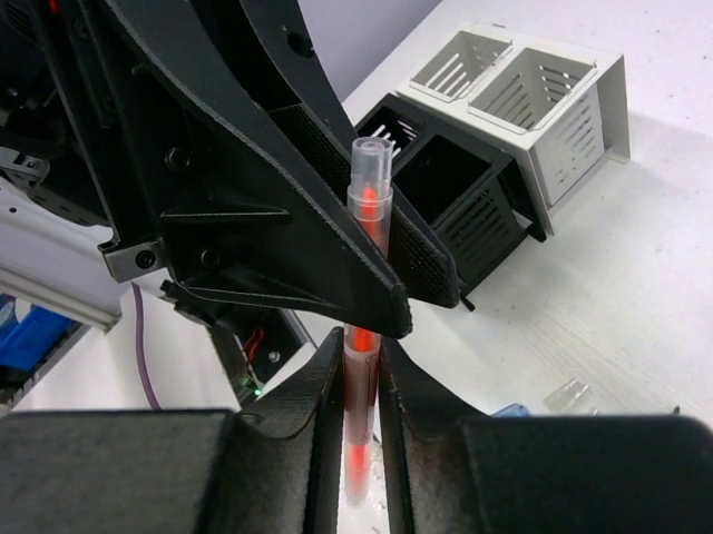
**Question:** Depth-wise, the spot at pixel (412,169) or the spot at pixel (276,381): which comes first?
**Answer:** the spot at pixel (412,169)

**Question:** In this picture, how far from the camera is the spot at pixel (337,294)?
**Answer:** 3.9 inches

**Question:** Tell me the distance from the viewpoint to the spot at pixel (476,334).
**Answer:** 17.1 inches

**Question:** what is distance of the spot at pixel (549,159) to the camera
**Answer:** 14.7 inches

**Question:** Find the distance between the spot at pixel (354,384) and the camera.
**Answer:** 4.7 inches

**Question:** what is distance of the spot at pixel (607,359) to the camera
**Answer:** 14.4 inches

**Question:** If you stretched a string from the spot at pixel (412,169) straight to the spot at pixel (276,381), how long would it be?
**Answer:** 11.6 inches

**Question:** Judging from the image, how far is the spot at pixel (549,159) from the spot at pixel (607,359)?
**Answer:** 6.9 inches

